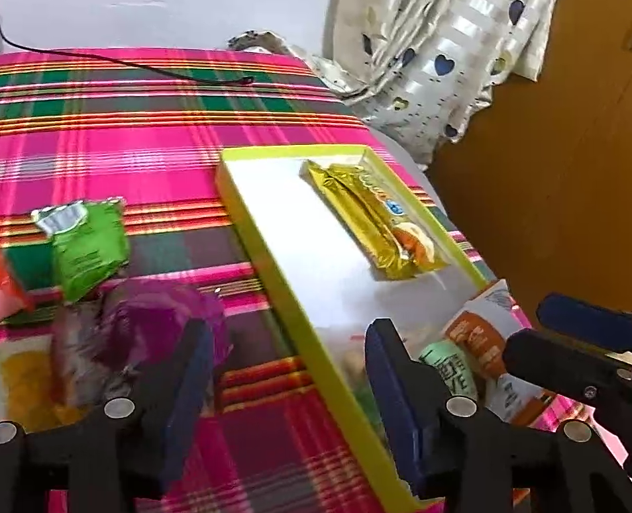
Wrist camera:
depth at the gold snack pack at (378, 222) (inches): 12.7
depth at the green packet at (87, 245) (inches): 8.1
depth at the orange-white pouch at (484, 345) (inches): 9.1
depth at the purple packet at (156, 322) (inches): 6.5
depth at the pale yellow pack at (24, 381) (inches): 6.3
depth at the lime-rimmed tray at (262, 239) (inches): 10.1
deeper object, the surface at (446, 205) vs the surface at (342, 482): surface at (446, 205)
closer to camera (the surface at (317, 431) vs the surface at (386, 69)): surface at (317, 431)
